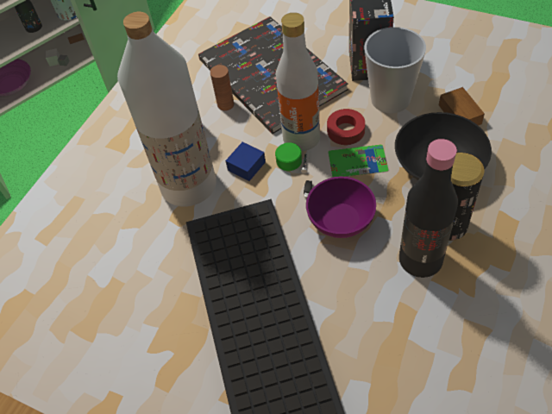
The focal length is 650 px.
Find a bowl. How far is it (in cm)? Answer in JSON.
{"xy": [341, 206], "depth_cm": 94.4}
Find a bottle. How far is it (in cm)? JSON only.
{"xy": [297, 86], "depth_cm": 90.3}
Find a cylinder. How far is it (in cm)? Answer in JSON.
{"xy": [288, 156], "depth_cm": 98.2}
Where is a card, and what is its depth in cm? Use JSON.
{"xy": [358, 160], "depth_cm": 99.5}
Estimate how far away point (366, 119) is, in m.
1.044
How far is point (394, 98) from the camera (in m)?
1.013
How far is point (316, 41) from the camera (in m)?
1.161
